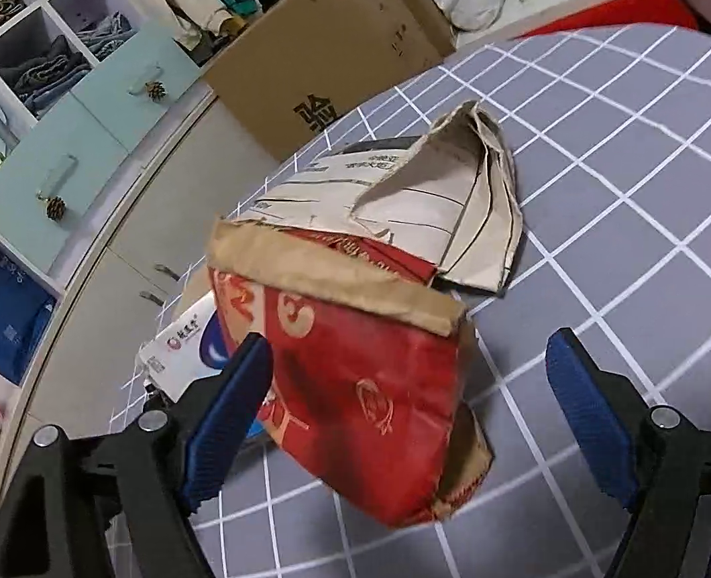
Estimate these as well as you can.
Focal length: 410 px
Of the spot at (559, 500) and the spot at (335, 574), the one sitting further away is the spot at (335, 574).
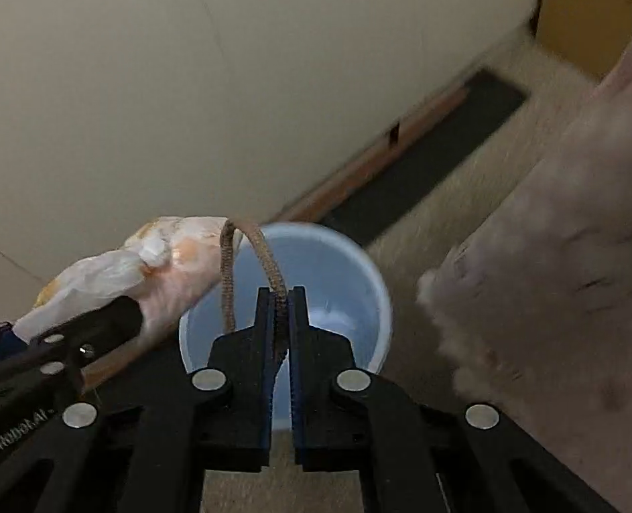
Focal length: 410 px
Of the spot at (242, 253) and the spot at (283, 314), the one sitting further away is the spot at (242, 253).
